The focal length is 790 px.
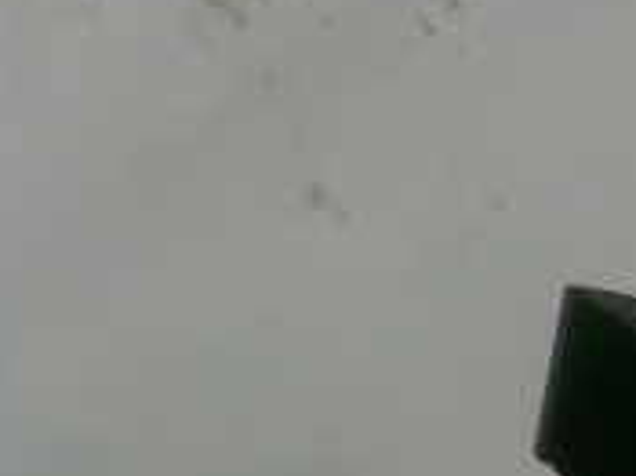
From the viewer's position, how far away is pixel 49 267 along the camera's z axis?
10.87 inches

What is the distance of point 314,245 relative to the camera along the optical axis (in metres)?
0.284

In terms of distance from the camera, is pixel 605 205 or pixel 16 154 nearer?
pixel 16 154

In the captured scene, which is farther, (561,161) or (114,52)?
(561,161)

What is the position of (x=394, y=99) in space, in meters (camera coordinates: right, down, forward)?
(0.024, -0.046, 0.278)

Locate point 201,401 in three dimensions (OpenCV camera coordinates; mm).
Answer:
(-43, 61, 290)

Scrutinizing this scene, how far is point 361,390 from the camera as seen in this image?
295 millimetres

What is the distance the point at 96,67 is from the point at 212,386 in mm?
123

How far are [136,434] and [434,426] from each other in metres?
0.111

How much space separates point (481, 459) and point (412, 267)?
78mm

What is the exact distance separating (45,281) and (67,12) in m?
0.095

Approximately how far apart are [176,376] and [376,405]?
74mm

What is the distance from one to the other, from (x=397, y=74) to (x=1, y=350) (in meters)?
0.173

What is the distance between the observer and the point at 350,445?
29.8 cm

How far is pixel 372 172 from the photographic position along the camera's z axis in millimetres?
282

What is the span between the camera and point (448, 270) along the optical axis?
0.290 m

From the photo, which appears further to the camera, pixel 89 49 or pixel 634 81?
pixel 634 81

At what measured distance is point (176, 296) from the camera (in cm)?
28.2

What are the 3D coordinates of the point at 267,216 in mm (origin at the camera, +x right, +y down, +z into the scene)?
(-19, -7, 281)

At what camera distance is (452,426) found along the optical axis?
30.0cm

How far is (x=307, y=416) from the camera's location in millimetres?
294
